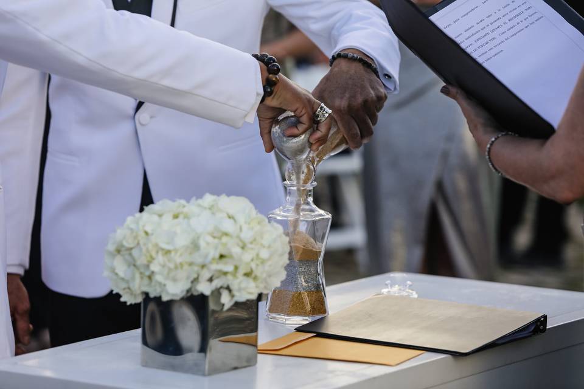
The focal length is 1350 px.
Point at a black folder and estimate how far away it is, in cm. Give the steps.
Location: (427, 325)
Opposite edges: (295, 329), (545, 327)
Size in the image = sqrt((545 - 295)^2 + (329 - 327)^2) = 250 px
Actual size ≈ 32.8 cm
Distance = focal length * actual size / size in the image = 1350 * 32.8 / 250 = 177.1 cm
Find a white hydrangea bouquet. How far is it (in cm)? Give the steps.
Location: (198, 251)
Opposite edges: (106, 256), (287, 247)
Size in the image = sqrt((287 - 106)^2 + (256 - 247)^2) = 181 px
Actual size ≈ 20.8 cm
Distance = focal length * actual size / size in the image = 1350 * 20.8 / 181 = 155.1 cm
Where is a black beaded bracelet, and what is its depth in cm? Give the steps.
Location: (271, 73)
Opposite edges: (266, 53), (271, 95)
Size in the image = sqrt((271 - 266)^2 + (95 - 53)^2) = 42 px
Actual size ≈ 6.1 cm
Distance = focal length * actual size / size in the image = 1350 * 6.1 / 42 = 196.1 cm
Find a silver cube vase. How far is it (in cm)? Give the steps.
Location: (198, 335)
Opposite edges: (142, 333), (257, 336)
Size in the image = sqrt((257 - 142)^2 + (336 - 333)^2) = 115 px
Actual size ≈ 13.3 cm
Distance = focal length * actual size / size in the image = 1350 * 13.3 / 115 = 156.1 cm
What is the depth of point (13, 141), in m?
2.094
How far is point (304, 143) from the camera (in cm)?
187.2
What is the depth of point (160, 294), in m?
1.556
